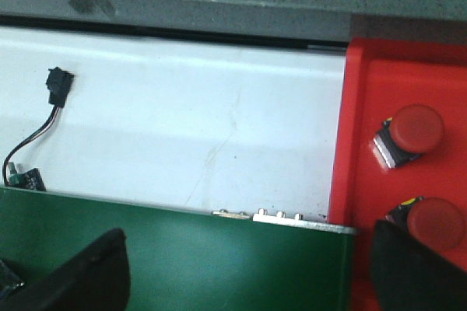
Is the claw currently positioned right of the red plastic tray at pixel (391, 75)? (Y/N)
N.
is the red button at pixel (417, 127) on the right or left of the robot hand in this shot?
right
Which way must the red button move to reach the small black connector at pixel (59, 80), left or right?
left
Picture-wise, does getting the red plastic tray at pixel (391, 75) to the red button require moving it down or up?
down
